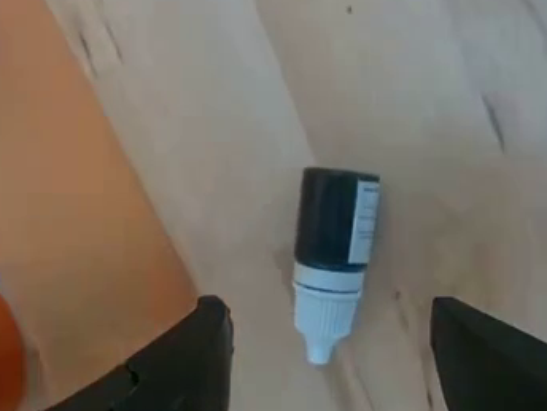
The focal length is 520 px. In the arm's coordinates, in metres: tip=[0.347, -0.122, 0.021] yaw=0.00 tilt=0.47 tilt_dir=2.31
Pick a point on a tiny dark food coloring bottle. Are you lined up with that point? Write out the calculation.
Tiny dark food coloring bottle: pixel (333, 250)
Spot straight below the gripper: (349, 305)
Error right in the image ≈ -0.004 m
Error up in the image ≈ 0.013 m
Image right, in the arm's axes = (cos(yaw), sin(yaw)) = (cos(0.00), sin(0.00)) = (1.000, 0.000)
Image up, in the arm's axes = (-sin(yaw), cos(yaw)) = (0.000, 1.000)
Move = error right * image right + error up * image up = -0.004 * (1.000, 0.000) + 0.013 * (0.000, 1.000) = (-0.004, 0.013) m
Target = tip + move = (0.347, -0.122) + (-0.004, 0.013) = (0.343, -0.109) m
Distance to move = sqrt((-0.004)^2 + 0.013^2) = 0.014 m
Lined up (within 0.02 m)? 0.014 < 0.02, so yes
